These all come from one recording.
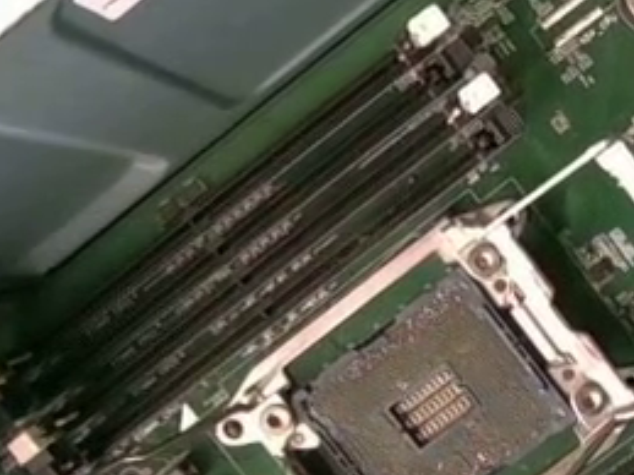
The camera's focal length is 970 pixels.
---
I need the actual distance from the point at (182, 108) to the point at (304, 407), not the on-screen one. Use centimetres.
About 8.5 centimeters.
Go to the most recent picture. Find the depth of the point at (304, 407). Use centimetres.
About 26.2 centimeters.
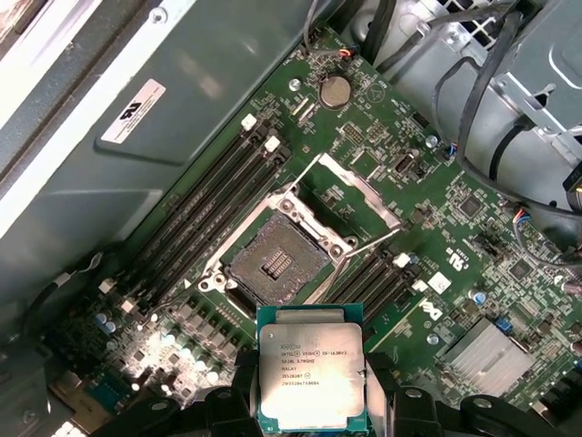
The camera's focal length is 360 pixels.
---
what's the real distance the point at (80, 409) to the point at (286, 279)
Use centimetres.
About 16.7 centimeters.
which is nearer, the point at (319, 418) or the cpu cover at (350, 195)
The point at (319, 418).
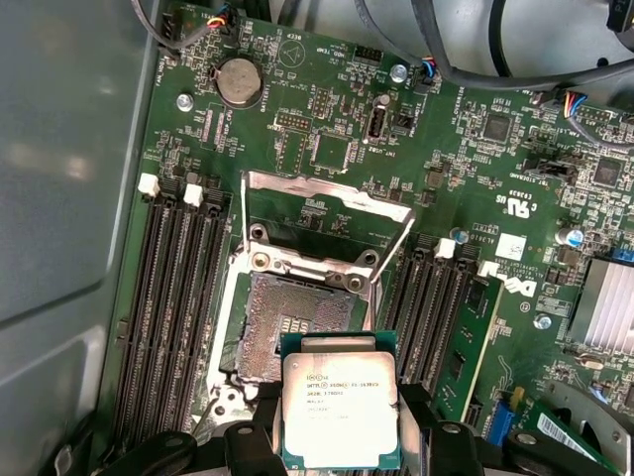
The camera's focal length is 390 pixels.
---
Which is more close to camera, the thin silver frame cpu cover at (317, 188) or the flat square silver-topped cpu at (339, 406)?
The flat square silver-topped cpu.
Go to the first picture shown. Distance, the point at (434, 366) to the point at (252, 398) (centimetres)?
About 5.0 centimeters.
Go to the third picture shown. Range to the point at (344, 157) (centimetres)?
About 18.6 centimeters.
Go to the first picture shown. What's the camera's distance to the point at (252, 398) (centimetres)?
About 26.6 centimeters.
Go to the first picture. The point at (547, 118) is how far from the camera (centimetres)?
About 25.2 centimeters.
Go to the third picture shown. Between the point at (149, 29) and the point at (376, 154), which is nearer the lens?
The point at (149, 29).
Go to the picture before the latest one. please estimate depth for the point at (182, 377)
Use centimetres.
About 26.8 centimeters.
